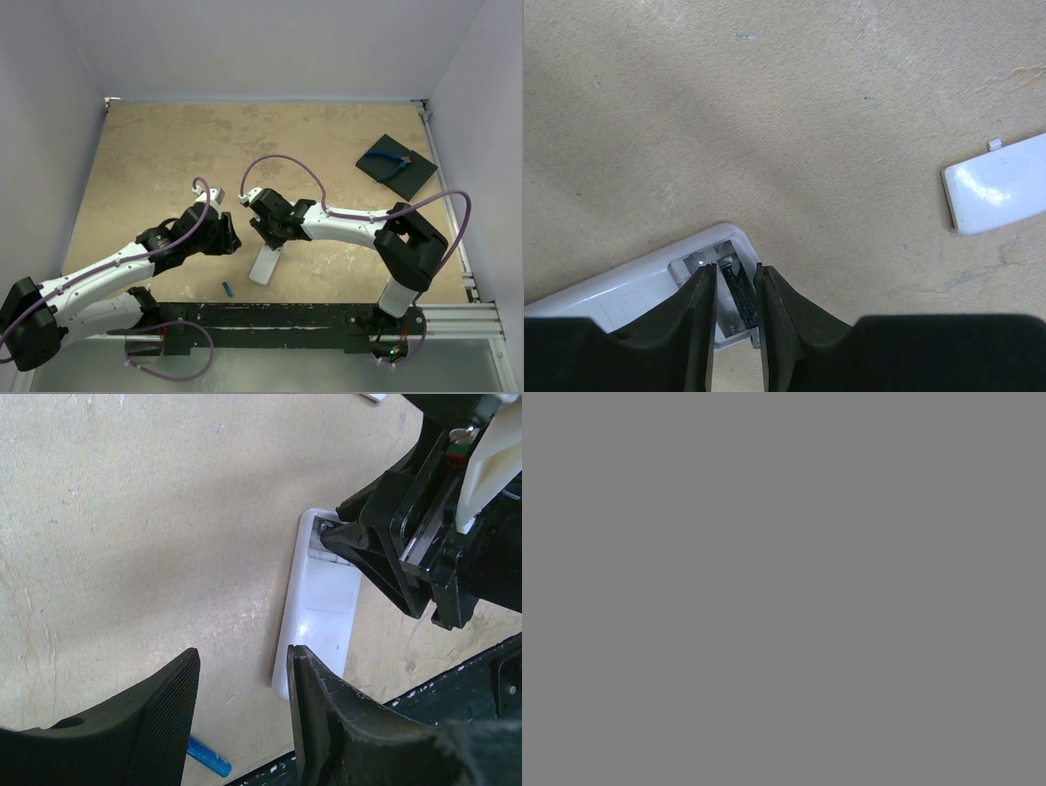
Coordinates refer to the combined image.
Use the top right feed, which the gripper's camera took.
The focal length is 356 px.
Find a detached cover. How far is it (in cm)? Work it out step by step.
Position in the image: (1006, 181)
Edge pixels: (996, 141), (1017, 221)
Size in pixels = √((1017 − 996)² + (221 − 141)²) = 83 px
Physical size ≈ 3.7 cm
Depth = focal length × physical size ÷ size in pixels = 356 × 3.7 ÷ 83 = 15.9 cm
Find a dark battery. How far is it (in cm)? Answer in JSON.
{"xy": [738, 298], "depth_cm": 15.3}
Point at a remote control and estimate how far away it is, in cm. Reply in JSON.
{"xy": [634, 294], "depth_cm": 15.1}
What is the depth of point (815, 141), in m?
0.149
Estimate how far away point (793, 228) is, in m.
0.162
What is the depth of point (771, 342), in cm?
9.9
